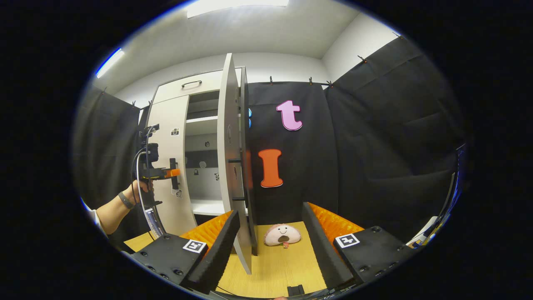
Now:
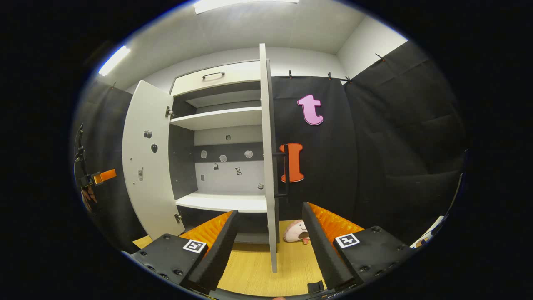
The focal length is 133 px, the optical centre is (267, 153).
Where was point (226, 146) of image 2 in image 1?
[205, 153]
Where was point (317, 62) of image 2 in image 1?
[301, 67]
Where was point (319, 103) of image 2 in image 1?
[298, 108]
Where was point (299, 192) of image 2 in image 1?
[279, 197]
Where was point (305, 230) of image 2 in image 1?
[284, 234]
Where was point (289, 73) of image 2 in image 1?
[269, 79]
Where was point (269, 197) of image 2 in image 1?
[226, 203]
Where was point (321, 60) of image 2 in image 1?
[305, 64]
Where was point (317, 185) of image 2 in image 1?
[297, 190]
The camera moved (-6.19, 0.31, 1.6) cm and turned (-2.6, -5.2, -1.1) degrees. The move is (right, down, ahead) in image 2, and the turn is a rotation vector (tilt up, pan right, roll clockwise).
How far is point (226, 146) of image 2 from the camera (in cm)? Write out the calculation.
Same point in image 1: (205, 153)
Lens distortion: small
With the camera's turn undone = (205, 153) rotated by (2.6, 5.2, 1.1) degrees = (219, 146)
Shift in x = 219 − 226 = -7 px, too small to triangulate
Depth by eye ≈ 72.7 cm
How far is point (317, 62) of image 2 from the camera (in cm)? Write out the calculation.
Same point in image 1: (301, 67)
Lens distortion: too large to triangulate
Depth by eye ≈ 138.0 cm
